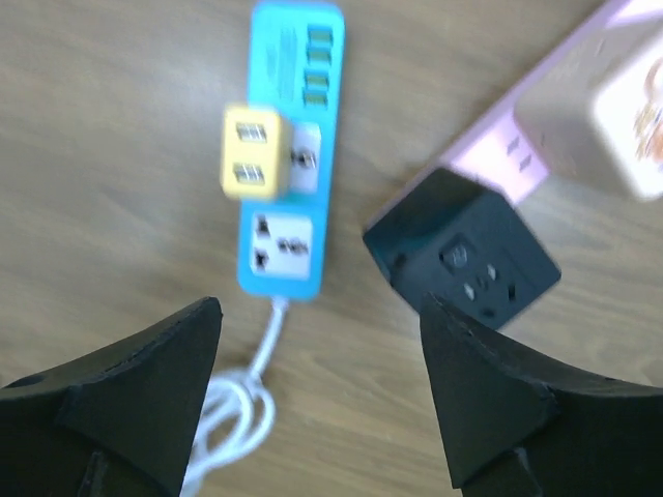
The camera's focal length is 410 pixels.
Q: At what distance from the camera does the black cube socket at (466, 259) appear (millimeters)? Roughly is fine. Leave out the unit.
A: 167
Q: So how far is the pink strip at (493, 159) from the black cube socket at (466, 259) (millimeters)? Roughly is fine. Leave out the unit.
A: 78
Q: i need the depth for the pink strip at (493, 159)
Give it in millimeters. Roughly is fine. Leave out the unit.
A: 216
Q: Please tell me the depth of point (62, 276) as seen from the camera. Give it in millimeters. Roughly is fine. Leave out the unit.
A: 271
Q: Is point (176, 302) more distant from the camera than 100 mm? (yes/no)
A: yes
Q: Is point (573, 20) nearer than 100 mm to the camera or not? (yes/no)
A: no
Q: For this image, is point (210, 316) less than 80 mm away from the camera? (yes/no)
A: no
